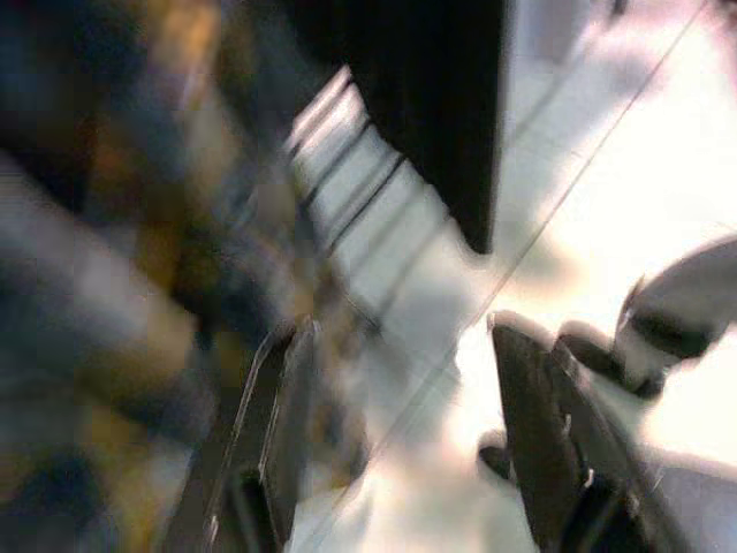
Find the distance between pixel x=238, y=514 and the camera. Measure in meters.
0.066

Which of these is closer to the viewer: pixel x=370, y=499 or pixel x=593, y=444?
pixel x=593, y=444

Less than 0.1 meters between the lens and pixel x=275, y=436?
Yes

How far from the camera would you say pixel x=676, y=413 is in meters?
0.723

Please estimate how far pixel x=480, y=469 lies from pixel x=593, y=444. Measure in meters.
0.779

